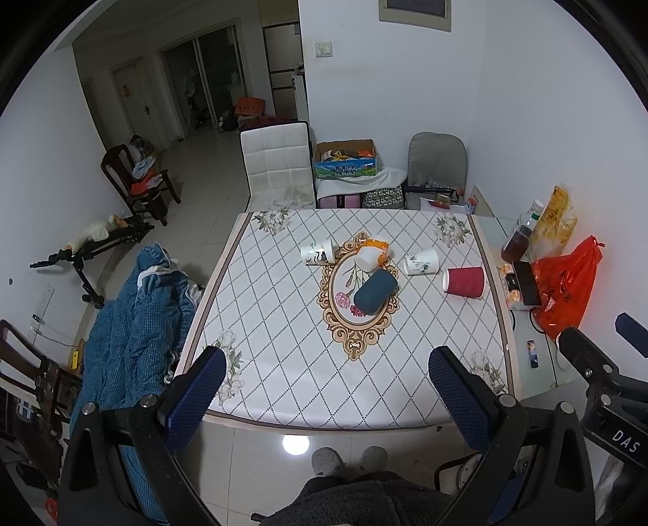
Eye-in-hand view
> Which is farther from the spot the photo was taken from, the spot at pixel (154, 319) or the spot at pixel (424, 273)? Use a full sentence.
Comparing the spot at pixel (154, 319) with the spot at pixel (424, 273), the object at greater depth is the spot at pixel (154, 319).
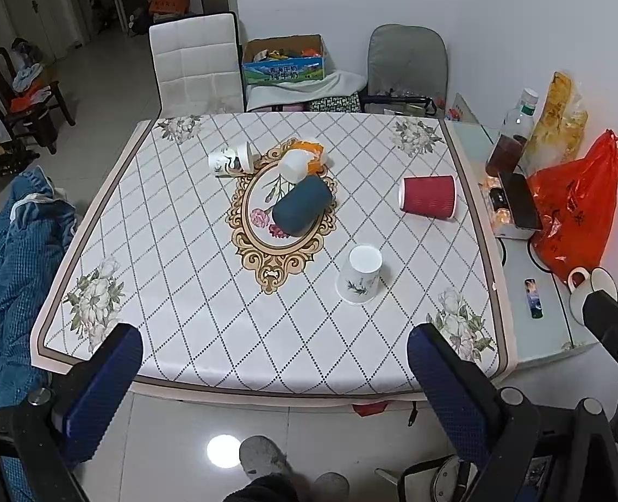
> Which is farther from the spot the photo was taken from, the spot at pixel (426, 139) or the spot at pixel (392, 303)? Use a full sentence.
Comparing the spot at pixel (426, 139) with the spot at pixel (392, 303), the object at greater depth is the spot at pixel (426, 139).
